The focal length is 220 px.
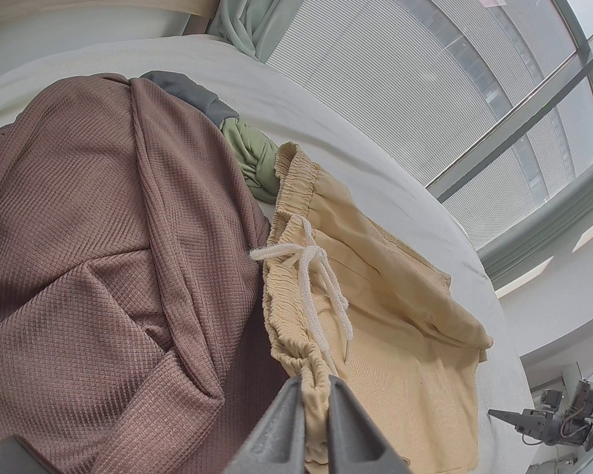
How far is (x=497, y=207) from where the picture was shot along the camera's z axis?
48.84 inches

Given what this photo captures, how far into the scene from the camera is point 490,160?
1.035 metres

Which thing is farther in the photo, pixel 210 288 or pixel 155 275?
pixel 210 288

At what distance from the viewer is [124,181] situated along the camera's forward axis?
12.6cm

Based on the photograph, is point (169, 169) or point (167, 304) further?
point (169, 169)

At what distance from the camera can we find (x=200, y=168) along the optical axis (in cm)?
19.6

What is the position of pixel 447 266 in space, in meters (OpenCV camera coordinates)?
(0.433, 0.075, 0.539)

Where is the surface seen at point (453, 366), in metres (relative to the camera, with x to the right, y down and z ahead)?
(0.243, 0.196, 0.250)

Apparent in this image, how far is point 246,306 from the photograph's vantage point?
6.26 inches

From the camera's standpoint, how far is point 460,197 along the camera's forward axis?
1.254 metres

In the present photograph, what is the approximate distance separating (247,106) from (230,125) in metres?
0.211

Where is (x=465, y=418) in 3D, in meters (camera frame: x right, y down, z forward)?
(0.243, 0.255, 0.192)

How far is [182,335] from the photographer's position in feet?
0.367

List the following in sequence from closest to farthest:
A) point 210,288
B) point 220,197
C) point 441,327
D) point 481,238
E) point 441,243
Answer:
point 210,288 < point 220,197 < point 441,327 < point 441,243 < point 481,238

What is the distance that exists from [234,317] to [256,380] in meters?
0.047

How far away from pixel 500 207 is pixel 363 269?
5.900ft

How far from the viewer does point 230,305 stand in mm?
148

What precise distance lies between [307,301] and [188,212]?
10.4 centimetres

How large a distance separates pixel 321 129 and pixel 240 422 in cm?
65.5

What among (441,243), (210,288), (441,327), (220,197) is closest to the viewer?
(210,288)

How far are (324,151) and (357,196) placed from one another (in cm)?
14.1

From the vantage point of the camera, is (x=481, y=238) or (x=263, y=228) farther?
(x=481, y=238)

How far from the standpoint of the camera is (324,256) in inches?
6.45
